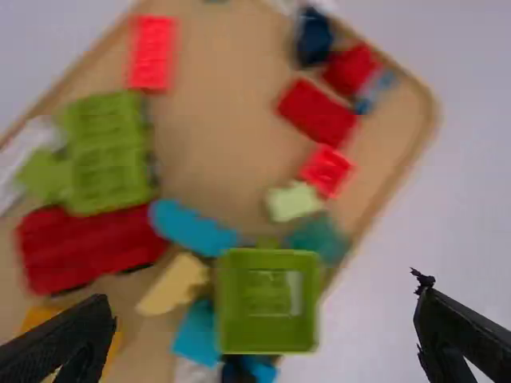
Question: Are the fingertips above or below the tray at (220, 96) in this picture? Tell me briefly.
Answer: The fingertips appear below the tray at (220, 96) in the picture.

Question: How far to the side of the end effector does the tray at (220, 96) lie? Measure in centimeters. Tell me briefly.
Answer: Probably 3.6 cm left.

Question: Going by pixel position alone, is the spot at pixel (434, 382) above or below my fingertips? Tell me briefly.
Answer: In the camera image, the spot at pixel (434, 382) is below the fingertips.

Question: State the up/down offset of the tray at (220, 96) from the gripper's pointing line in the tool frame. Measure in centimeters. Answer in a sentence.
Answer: Move 3.1 cm up.

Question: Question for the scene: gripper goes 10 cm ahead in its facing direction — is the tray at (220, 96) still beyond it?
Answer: Yes

